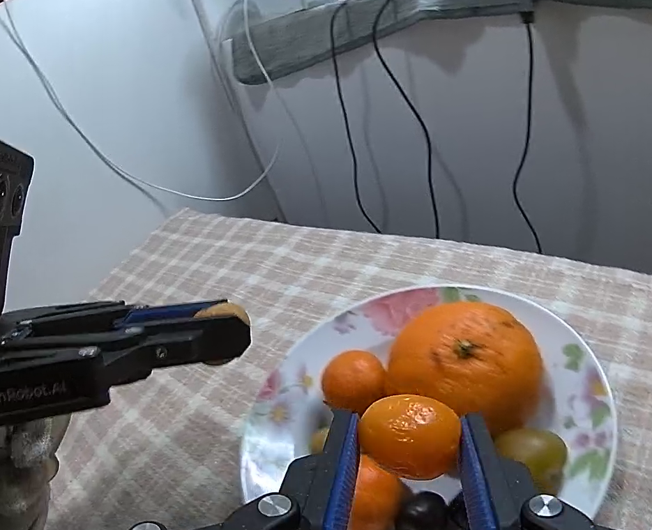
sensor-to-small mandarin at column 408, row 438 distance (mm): 102
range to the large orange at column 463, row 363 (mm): 160
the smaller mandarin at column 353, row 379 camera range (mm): 200
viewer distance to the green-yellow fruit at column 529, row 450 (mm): 137
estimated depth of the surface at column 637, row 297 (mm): 220
